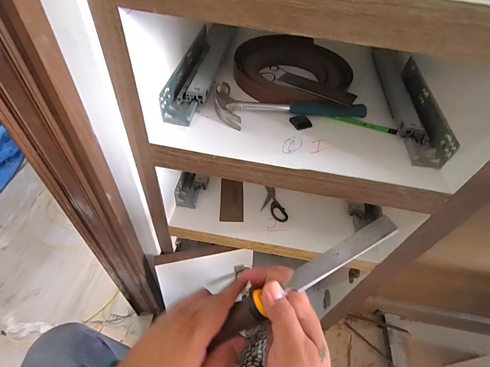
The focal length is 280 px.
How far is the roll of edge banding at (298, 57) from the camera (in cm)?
53.8
